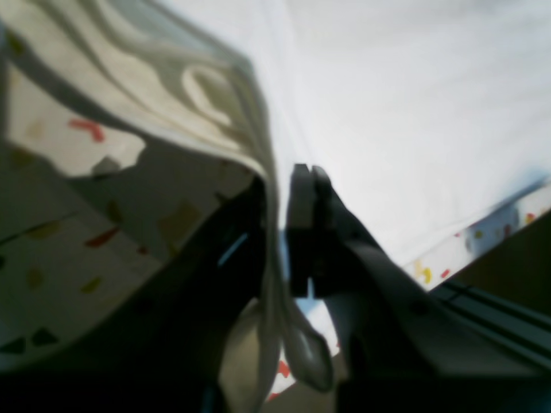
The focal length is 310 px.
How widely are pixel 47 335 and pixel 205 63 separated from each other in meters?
0.124

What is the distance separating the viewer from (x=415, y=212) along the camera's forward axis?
0.182 m

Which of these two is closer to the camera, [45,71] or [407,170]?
[45,71]

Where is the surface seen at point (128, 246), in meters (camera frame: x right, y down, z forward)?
(-0.061, 0.017, 0.133)

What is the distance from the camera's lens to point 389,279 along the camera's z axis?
0.223ft

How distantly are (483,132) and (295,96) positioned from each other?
0.138m

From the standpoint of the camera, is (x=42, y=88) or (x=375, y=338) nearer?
(x=375, y=338)

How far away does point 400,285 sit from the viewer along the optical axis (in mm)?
67

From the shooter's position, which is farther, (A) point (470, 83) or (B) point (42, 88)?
(A) point (470, 83)

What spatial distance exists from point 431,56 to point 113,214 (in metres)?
0.182

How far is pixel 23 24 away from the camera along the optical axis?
0.108m

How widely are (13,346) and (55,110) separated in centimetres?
9.1

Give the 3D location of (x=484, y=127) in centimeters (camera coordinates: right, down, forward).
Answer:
(13.7, -5.2, 19.8)

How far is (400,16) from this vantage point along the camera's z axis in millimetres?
159

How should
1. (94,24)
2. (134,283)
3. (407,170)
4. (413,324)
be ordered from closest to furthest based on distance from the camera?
(413,324)
(94,24)
(134,283)
(407,170)

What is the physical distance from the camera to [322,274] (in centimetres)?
9.2

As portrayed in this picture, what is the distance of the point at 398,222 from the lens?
0.178 metres

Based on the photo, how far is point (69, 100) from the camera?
11.7 centimetres

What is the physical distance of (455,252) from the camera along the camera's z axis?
7.95 inches

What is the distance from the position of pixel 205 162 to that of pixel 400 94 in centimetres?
11.3

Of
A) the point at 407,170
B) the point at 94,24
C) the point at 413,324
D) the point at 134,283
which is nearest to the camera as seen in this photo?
the point at 413,324

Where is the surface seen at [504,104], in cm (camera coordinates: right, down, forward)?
(15.3, -6.8, 20.2)

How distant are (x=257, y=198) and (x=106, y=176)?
0.219 ft
